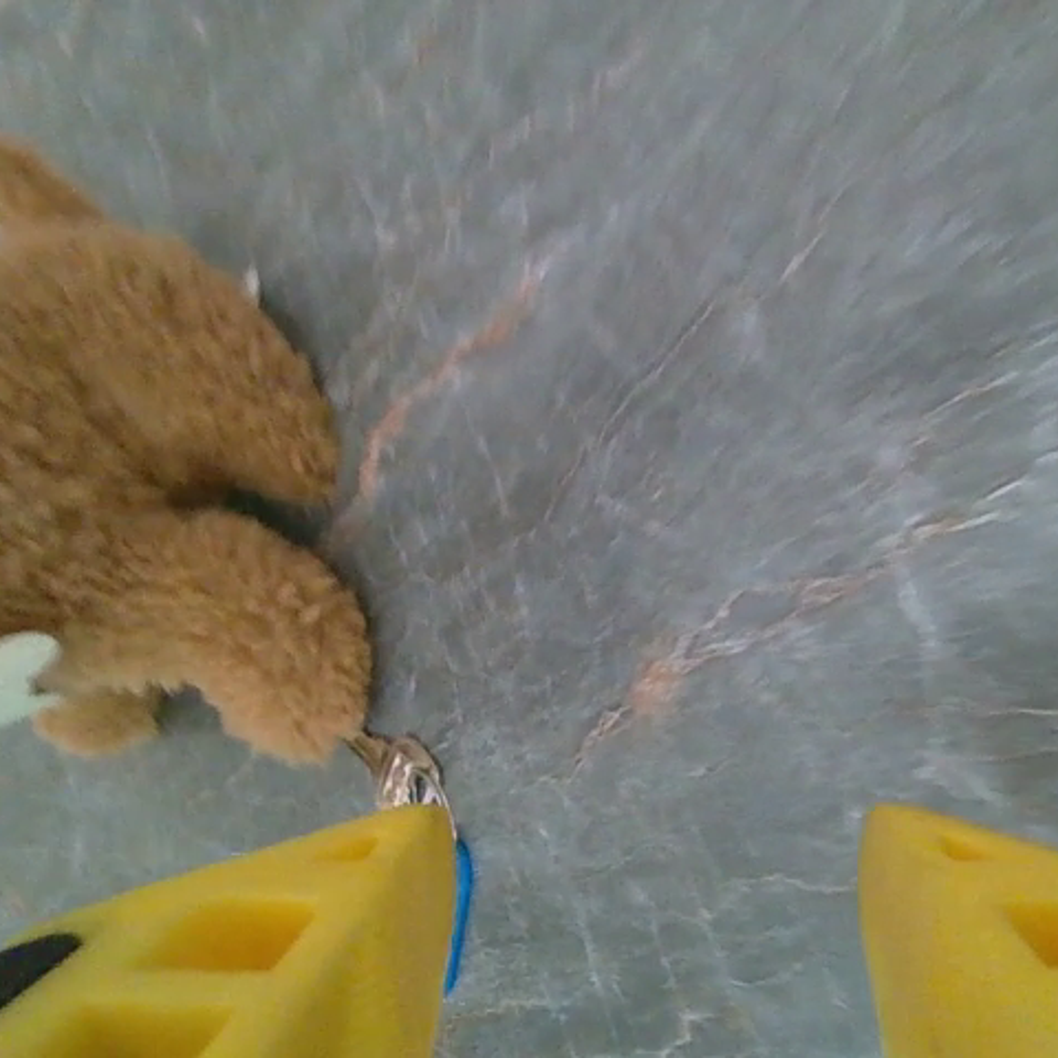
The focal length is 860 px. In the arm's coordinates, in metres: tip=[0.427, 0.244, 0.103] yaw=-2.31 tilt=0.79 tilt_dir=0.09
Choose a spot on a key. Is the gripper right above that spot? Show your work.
Key: at (406, 774)
Where the gripper would land: (920, 727)
Gap right in the image ~ -0.143 m
Gap up in the image ~ -0.027 m
Image right, in the arm's axes = (cos(yaw), sin(yaw)) = (cos(-2.31), sin(-2.31)) = (-0.674, -0.739)
Image up, in the arm's axes = (-sin(yaw), cos(yaw)) = (0.739, -0.674)
Move = gap right * image right + gap up * image up = -0.143 * (-0.674, -0.739) + (-0.027) * (0.739, -0.674) = (0.076, 0.124) m
New position = tip + move = (0.427, 0.244) + (0.076, 0.124) = (0.503, 0.368) m
Distance to move = sqrt(0.076**2 + 0.124**2) = 0.145 m
Lined up (within 0.02 m)? 0.145 >= 0.02, so no
